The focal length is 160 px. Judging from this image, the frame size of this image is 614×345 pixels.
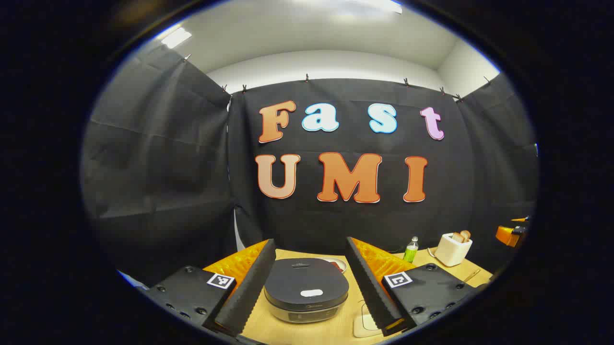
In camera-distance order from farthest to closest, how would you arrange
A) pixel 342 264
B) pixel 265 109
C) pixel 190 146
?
pixel 265 109, pixel 190 146, pixel 342 264

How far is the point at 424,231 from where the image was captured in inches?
27.35

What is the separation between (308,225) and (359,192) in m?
0.387

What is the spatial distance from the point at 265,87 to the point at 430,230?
1.715m

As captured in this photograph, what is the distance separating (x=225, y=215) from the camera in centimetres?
94.9

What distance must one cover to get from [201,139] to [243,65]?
41.04 inches

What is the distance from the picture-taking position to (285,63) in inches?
40.26

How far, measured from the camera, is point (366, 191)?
2.672ft

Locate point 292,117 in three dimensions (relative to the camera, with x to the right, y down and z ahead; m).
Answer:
(-0.098, -0.443, 0.967)

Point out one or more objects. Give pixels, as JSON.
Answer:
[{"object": "pale wood-grain bench", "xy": [298, 331]}, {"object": "pale oval button", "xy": [311, 293]}]

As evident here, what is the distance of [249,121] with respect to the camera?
1.058 metres

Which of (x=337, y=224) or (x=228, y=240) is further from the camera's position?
(x=228, y=240)

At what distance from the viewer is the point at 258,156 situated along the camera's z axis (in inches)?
40.27

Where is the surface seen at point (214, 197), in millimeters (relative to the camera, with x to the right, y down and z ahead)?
(-620, 174, 882)

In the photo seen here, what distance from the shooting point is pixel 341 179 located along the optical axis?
0.855 metres

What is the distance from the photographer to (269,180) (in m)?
0.998

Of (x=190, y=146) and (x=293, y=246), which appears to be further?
(x=293, y=246)

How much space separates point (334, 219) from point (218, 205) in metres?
0.761
